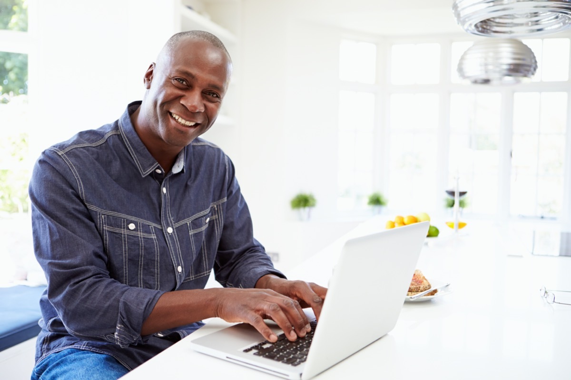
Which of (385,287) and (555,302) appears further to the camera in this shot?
(555,302)

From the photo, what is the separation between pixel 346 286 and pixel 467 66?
7.59 feet

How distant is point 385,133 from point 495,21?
415 centimetres

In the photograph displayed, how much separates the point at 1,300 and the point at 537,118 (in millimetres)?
5239

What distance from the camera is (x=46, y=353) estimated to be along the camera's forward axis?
4.44ft

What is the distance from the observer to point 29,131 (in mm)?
3668

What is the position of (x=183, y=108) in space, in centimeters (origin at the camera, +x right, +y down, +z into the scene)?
(-28, -23, 147)

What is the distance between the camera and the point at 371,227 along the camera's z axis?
3.27 metres

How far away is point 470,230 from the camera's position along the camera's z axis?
324 cm

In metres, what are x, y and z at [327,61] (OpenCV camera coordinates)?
(0.43, -1.32, 5.48)

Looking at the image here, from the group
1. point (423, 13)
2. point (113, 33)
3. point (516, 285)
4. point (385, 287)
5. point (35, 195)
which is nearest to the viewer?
point (385, 287)

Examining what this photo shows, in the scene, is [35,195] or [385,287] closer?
[385,287]

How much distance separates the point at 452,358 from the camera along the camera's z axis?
1.04 metres

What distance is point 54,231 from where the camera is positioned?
1231 millimetres

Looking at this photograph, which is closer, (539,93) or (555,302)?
(555,302)

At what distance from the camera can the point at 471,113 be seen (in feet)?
19.1

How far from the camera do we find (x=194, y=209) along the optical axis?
1560 millimetres

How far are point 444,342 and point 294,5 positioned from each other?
14.6 feet

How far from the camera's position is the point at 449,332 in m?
1.21

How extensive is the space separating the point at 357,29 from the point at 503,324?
4.80m

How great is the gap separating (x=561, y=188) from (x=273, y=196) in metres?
3.05

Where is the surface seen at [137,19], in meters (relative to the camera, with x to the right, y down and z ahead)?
(-1.03, -1.19, 3.70)

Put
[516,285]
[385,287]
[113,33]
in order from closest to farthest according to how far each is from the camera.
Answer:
[385,287]
[516,285]
[113,33]
